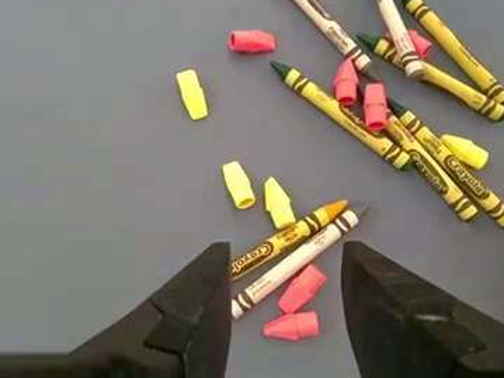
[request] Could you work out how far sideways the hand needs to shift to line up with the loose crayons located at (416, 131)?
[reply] 0.078 m right
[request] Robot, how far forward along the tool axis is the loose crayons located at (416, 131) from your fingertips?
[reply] approx. 0.141 m
